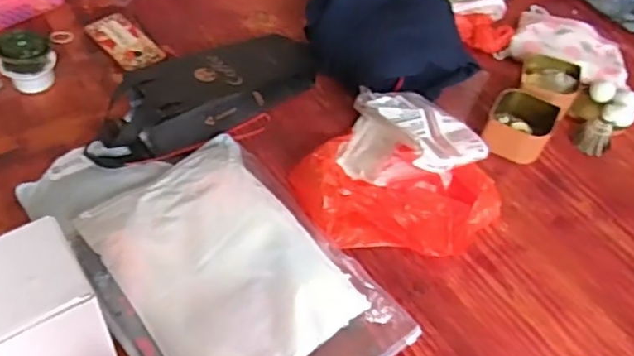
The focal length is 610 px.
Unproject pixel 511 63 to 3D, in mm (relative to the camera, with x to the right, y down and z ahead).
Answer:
(349, -207, 1107)

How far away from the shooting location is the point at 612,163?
103.1 centimetres

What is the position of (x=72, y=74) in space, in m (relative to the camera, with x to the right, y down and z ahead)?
(-0.417, -0.177, 1.018)

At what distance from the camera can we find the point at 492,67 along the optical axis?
3.610ft

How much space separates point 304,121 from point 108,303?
0.417m

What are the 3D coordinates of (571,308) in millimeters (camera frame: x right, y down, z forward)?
(338, 173, 830)

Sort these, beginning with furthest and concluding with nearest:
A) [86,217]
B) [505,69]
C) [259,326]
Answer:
[505,69] > [86,217] > [259,326]

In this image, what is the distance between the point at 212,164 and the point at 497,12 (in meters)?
0.676

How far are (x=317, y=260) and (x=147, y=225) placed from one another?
22.4 centimetres

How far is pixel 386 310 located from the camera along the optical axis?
758mm

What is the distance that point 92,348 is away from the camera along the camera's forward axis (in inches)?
24.70

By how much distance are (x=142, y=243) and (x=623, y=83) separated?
33.98 inches

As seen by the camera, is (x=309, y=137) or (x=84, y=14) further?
(x=84, y=14)

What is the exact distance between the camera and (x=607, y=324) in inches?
32.32

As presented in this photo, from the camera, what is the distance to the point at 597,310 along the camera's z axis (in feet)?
2.736

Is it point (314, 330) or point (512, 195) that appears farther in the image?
point (512, 195)

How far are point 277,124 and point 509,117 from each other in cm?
38.2

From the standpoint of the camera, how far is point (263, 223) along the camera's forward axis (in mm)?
771

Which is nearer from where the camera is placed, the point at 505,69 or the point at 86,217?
the point at 86,217

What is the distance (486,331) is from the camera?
792mm

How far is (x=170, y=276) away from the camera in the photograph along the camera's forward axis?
0.739m

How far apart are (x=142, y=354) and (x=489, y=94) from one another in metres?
0.704

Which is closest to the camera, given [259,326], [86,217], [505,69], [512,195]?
[259,326]
